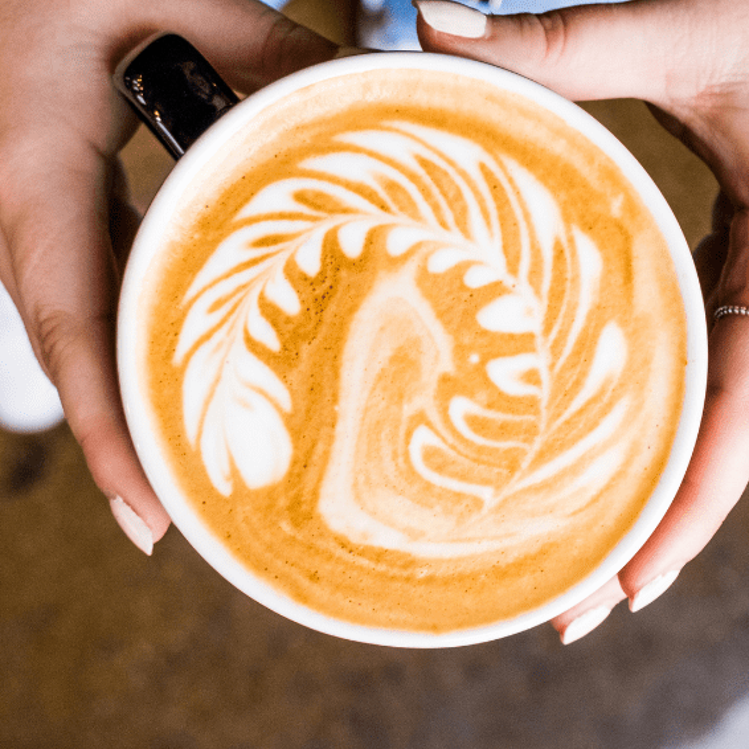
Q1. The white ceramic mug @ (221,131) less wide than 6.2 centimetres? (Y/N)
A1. N

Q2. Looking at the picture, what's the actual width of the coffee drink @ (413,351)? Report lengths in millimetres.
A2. 100

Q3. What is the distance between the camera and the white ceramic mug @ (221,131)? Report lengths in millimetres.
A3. 211

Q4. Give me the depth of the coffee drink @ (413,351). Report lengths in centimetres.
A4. 21.9

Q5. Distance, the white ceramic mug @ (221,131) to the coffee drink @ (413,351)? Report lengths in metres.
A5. 0.053

